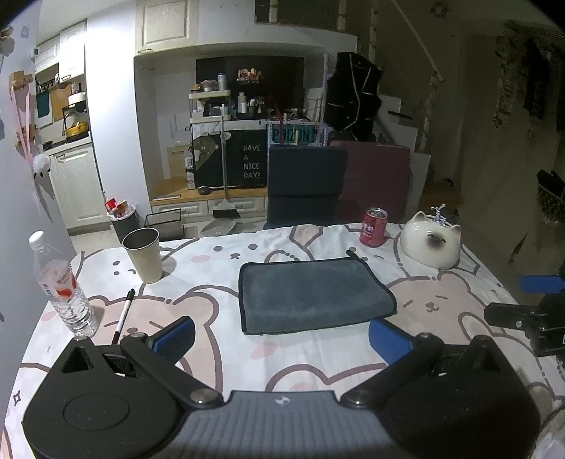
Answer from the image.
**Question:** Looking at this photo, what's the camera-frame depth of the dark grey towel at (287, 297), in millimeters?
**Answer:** Around 506 mm.

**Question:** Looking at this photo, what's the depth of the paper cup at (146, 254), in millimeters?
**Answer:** Around 482 mm.

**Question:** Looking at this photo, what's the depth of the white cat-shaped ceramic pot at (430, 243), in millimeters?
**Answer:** Around 584 mm.

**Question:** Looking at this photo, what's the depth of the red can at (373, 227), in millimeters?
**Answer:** Around 640 mm.

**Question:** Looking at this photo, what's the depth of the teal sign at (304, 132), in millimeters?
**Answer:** Around 1927 mm.

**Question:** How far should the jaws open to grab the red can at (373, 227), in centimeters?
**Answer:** I'd say 6.1 cm.

